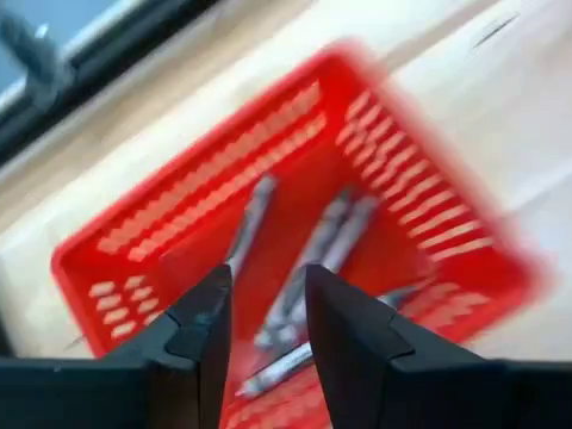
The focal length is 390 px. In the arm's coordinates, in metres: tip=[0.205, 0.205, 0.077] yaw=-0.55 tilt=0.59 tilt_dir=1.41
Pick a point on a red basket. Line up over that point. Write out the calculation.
Red basket: at (325, 132)
Spot straight below the gripper: (301, 288)
Gap right in the image ~ 0.017 m
Gap up in the image ~ 0.076 m
Image right, in the arm's axes = (cos(yaw), sin(yaw)) = (cos(-0.55), sin(-0.55)) = (0.853, -0.523)
Image up, in the arm's axes = (-sin(yaw), cos(yaw)) = (0.523, 0.853)
Move = gap right * image right + gap up * image up = 0.017 * (0.853, -0.523) + 0.076 * (0.523, 0.853) = (0.054, 0.056) m
New position = tip + move = (0.205, 0.205) + (0.054, 0.056) = (0.259, 0.261) m
Distance to move = sqrt(0.054**2 + 0.056**2) = 0.078 m
Already lined up (within 0.02 m)? 0.078 >= 0.02, so no
